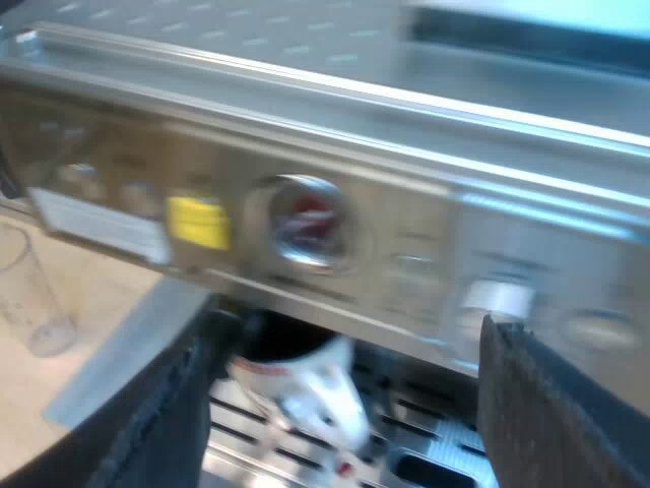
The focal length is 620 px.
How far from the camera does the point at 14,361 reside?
49.6 centimetres

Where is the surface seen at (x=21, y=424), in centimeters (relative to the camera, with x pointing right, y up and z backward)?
(-22.8, -12.4, -45.7)

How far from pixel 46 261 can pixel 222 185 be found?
414 millimetres

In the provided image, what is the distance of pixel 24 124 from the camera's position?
0.249 meters

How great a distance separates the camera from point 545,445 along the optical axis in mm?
98

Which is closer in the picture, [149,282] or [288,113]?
[288,113]

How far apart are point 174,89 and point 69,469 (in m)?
0.154

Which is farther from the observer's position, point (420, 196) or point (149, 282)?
point (149, 282)

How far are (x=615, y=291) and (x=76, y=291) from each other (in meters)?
0.476

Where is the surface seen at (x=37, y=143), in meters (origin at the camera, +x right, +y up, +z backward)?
(-0.120, 0.045, -0.254)

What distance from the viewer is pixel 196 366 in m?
0.109

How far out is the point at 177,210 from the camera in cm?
24.1

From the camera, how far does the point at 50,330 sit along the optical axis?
1.573 feet

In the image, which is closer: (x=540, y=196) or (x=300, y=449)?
(x=540, y=196)

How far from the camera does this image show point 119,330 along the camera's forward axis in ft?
1.465

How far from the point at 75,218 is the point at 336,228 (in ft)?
0.446

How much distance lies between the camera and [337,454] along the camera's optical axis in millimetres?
397

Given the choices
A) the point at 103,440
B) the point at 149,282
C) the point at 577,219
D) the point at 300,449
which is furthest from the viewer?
the point at 149,282

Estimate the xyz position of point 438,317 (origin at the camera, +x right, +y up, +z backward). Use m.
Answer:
(0.036, -0.022, -0.217)

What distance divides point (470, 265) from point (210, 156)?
9.5cm

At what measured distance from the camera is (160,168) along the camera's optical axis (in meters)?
0.229

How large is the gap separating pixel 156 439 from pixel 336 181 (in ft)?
0.386

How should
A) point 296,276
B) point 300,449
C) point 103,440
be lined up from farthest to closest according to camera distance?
point 300,449, point 296,276, point 103,440
